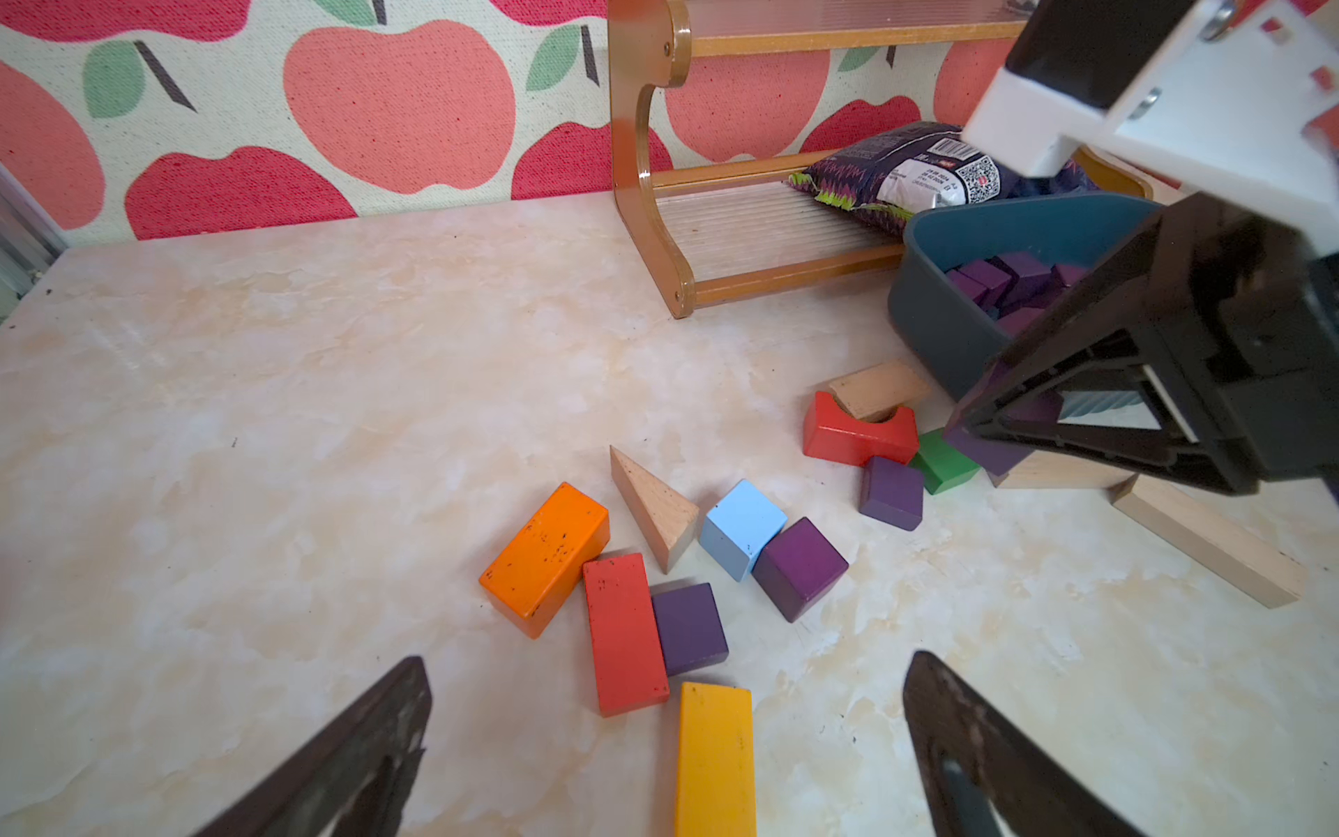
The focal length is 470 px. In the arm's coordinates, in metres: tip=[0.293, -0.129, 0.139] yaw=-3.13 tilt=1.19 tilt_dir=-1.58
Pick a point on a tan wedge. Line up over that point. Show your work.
Tan wedge: at (651, 510)
Going straight down, the gripper lands at: (647, 763)
Gap right in the picture: about 0.000 m
Gap up in the picture: about 0.092 m
Picture right, in the arm's axes = (cos(yaw), sin(yaw)) = (cos(-3.13), sin(-3.13)) = (-1.000, -0.012)
Picture up, in the arm's axes = (-sin(yaw), cos(yaw)) = (0.012, -1.000)
Move = gap right * picture right + gap up * picture up = 0.000 * (-1.000, -0.012) + 0.092 * (0.012, -1.000) = (0.001, -0.092) m
Goal = tip + move = (0.293, -0.129) + (0.001, -0.092) = (0.294, -0.221) m
Length of the move = sqrt(0.001^2 + (-0.092)^2) = 0.092 m
Lined up already (within 0.02 m)? 0.092 >= 0.02, so no
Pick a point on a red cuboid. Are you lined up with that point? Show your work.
Red cuboid: at (622, 633)
Going straight down, the gripper lands at: (647, 763)
Gap right in the picture: about -0.013 m
Gap up in the picture: about 0.042 m
Picture right, in the arm's axes = (cos(yaw), sin(yaw)) = (cos(-3.13), sin(-3.13)) = (-1.000, -0.012)
Picture up, in the arm's axes = (-sin(yaw), cos(yaw)) = (0.012, -1.000)
Move = gap right * picture right + gap up * picture up = -0.013 * (-1.000, -0.012) + 0.042 * (0.012, -1.000) = (0.014, -0.042) m
Goal = tip + move = (0.293, -0.129) + (0.014, -0.042) = (0.307, -0.171) m
Length of the move = sqrt(0.014^2 + (-0.042)^2) = 0.044 m
Lined up (within 0.02 m)? 0.044 >= 0.02, so no
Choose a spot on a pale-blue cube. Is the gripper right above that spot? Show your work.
Pale-blue cube: at (740, 529)
Going straight down, the gripper lands at: (647, 763)
Gap right in the picture: about 0.043 m
Gap up in the picture: about 0.084 m
Picture right, in the arm's axes = (cos(yaw), sin(yaw)) = (cos(-3.13), sin(-3.13)) = (-1.000, -0.012)
Picture up, in the arm's axes = (-sin(yaw), cos(yaw)) = (0.012, -1.000)
Move = gap right * picture right + gap up * picture up = 0.043 * (-1.000, -0.012) + 0.084 * (0.012, -1.000) = (-0.042, -0.085) m
Goal = tip + move = (0.293, -0.129) + (-0.042, -0.085) = (0.251, -0.214) m
Length of the move = sqrt((-0.042)^2 + (-0.085)^2) = 0.095 m
Lined up (within 0.02 m)? 0.095 >= 0.02, so no
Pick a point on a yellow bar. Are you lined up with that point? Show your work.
Yellow bar: at (713, 760)
Going straight down, the gripper lands at: (647, 763)
Gap right in the picture: about 0.025 m
Gap up in the picture: about -0.001 m
Picture right, in the arm's axes = (cos(yaw), sin(yaw)) = (cos(-3.13), sin(-3.13)) = (-1.000, -0.012)
Picture up, in the arm's axes = (-sin(yaw), cos(yaw)) = (0.012, -1.000)
Move = gap right * picture right + gap up * picture up = 0.025 * (-1.000, -0.012) + (-0.001) * (0.012, -1.000) = (-0.025, 0.001) m
Goal = tip + move = (0.293, -0.129) + (-0.025, 0.001) = (0.268, -0.128) m
Length of the move = sqrt((-0.025)^2 + 0.001^2) = 0.025 m
Lined up (within 0.02 m)? 0.025 >= 0.02, so no
